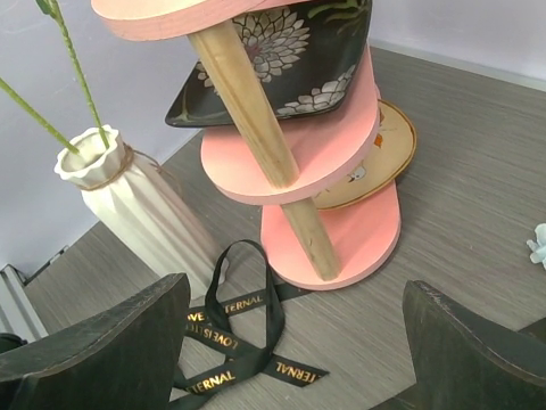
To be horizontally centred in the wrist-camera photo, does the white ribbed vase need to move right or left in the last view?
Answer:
Right
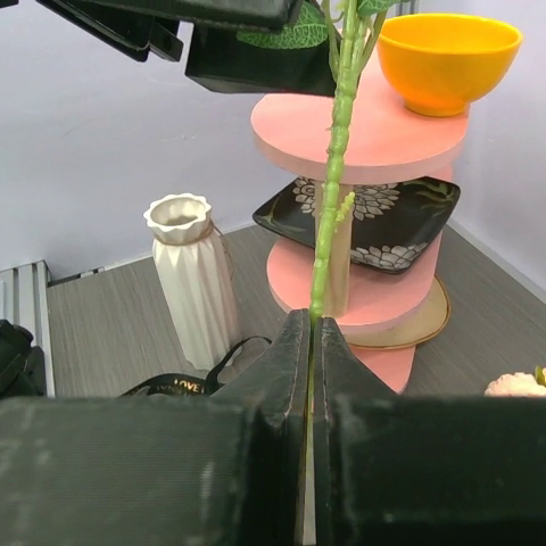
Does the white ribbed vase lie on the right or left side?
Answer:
Left
